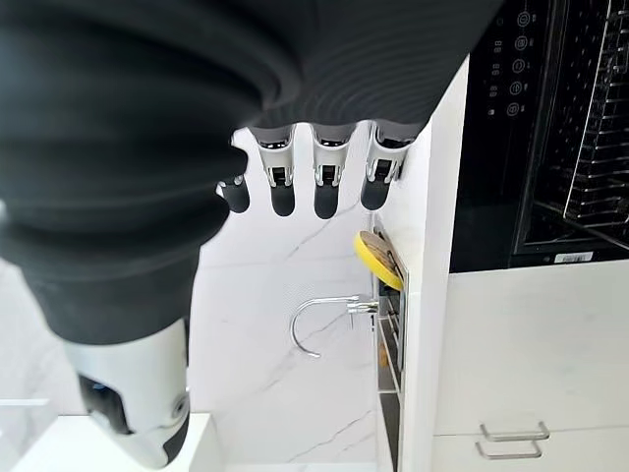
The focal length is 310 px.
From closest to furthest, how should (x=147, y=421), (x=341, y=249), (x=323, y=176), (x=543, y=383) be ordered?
(x=147, y=421) → (x=323, y=176) → (x=543, y=383) → (x=341, y=249)

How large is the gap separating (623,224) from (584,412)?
373 mm

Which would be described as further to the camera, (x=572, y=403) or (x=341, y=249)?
(x=341, y=249)

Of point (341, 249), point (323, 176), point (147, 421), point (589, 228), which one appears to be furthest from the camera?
point (341, 249)

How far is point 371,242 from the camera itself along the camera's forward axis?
2.178 feet

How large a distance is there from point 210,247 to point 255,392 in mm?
626

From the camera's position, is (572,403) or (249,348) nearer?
(572,403)

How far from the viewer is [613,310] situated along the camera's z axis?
0.500 meters

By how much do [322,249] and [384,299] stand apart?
34.2 centimetres

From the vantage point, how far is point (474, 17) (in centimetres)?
6.3

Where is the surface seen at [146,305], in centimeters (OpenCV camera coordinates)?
(-2.8, 1.0, 5.8)

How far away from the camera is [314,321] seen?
113.6 cm

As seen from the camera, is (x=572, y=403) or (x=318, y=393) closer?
(x=572, y=403)

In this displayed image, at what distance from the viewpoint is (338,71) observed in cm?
7.1

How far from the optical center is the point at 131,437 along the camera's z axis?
0.074m

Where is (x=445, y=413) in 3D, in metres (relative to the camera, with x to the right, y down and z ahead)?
(0.284, 0.312, 0.598)

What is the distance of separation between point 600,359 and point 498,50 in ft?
1.782

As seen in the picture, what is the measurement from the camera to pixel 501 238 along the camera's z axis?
465 millimetres

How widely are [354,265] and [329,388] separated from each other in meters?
0.531

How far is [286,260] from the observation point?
3.478 feet

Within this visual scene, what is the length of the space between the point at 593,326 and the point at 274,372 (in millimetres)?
977

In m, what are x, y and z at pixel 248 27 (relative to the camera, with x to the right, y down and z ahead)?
(-0.008, -0.037, 0.050)

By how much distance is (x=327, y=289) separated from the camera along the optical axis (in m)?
1.092
